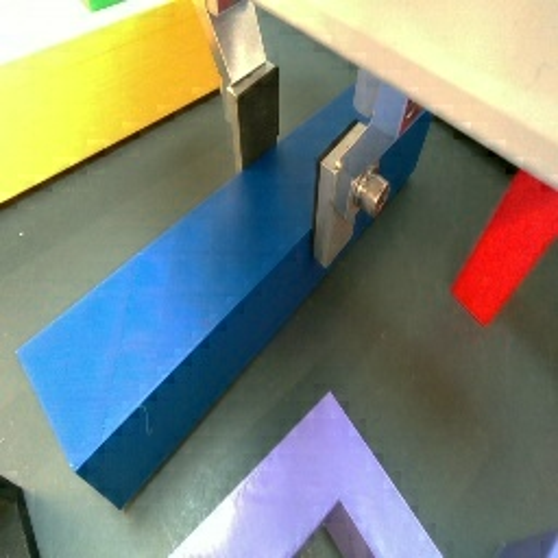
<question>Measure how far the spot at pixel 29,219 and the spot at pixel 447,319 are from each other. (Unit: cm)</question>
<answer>Approximately 22.1 cm</answer>
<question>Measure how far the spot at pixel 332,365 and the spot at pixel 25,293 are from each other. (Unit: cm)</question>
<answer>Approximately 14.7 cm</answer>
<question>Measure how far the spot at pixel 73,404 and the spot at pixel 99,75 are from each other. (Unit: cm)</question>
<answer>Approximately 14.6 cm</answer>
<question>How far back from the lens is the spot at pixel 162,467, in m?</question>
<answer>Approximately 0.127 m</answer>
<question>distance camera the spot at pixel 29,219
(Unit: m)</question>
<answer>Approximately 0.182 m</answer>
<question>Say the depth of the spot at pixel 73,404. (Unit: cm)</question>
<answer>Approximately 9.4 cm</answer>
